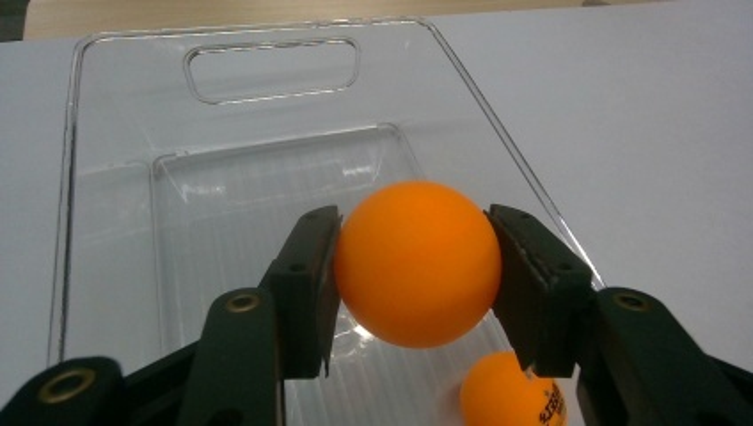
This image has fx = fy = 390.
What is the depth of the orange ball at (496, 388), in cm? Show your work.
Actual size ≈ 3.5 cm
Edges: (462, 388), (558, 388)
Apparent size = 558 − 462 = 96 px
Depth = focal length × actual size / apparent size = 390 × 3.5 / 96 = 14.2 cm
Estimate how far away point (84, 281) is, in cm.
17.9
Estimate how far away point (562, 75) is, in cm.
32.2
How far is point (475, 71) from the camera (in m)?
0.306
